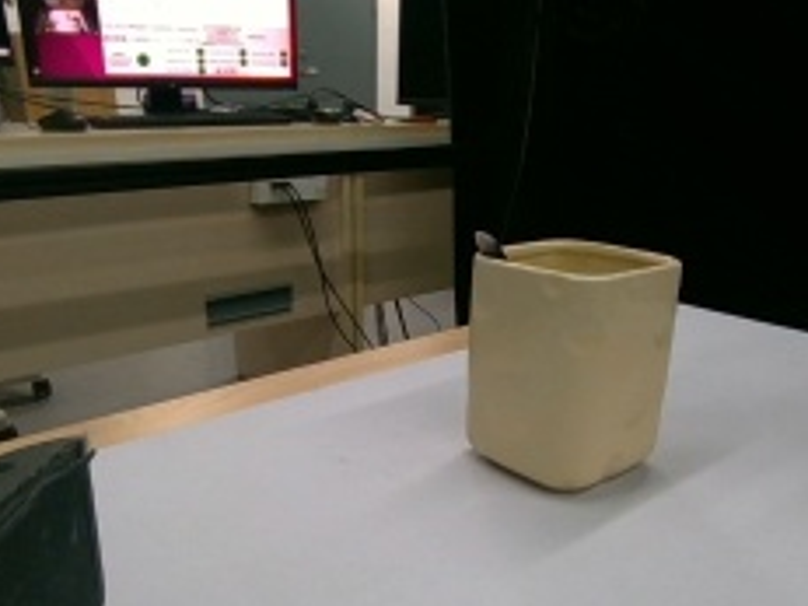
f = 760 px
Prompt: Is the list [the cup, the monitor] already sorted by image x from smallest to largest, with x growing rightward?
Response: No.

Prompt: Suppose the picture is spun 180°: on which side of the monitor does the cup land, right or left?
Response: Left.

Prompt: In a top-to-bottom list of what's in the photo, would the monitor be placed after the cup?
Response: No.

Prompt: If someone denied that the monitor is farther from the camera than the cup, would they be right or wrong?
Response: Wrong.

